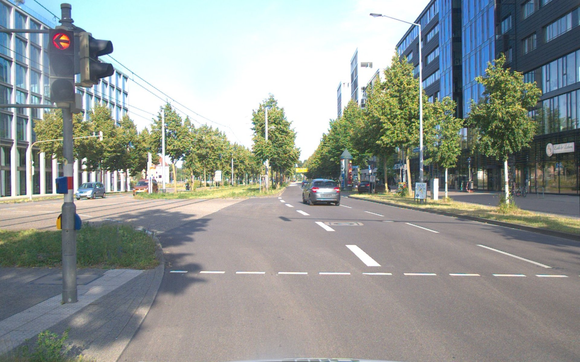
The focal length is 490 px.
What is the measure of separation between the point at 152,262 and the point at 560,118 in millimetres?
41420

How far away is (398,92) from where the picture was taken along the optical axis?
37.8m

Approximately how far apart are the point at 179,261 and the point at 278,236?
4.24m

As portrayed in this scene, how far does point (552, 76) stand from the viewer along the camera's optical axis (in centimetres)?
4343

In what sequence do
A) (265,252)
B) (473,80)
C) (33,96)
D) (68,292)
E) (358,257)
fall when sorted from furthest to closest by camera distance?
1. (33,96)
2. (473,80)
3. (265,252)
4. (358,257)
5. (68,292)

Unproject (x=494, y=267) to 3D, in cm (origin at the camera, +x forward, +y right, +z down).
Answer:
(863, 354, 151)

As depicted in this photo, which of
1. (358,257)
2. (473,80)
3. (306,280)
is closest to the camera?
(306,280)

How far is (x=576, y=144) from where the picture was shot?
38262mm

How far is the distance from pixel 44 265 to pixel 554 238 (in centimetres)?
1217

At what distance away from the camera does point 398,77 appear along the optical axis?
36.6 m

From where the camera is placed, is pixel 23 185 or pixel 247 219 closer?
pixel 247 219

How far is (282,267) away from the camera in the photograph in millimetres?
8426

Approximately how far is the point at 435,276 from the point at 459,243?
441 centimetres

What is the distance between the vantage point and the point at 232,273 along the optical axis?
7.92 meters

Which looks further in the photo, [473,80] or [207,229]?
[473,80]

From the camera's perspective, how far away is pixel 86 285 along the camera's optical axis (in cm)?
708

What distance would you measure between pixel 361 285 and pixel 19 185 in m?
78.3

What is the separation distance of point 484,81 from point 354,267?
15.2 meters

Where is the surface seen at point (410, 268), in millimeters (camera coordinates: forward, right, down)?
(8411, 2007, 1491)

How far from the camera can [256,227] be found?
15.3m

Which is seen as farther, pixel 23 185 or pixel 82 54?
pixel 23 185

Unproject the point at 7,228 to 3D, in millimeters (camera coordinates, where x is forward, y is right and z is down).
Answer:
(14966, -8809, 1481)

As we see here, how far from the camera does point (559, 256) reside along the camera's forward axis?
9825 mm
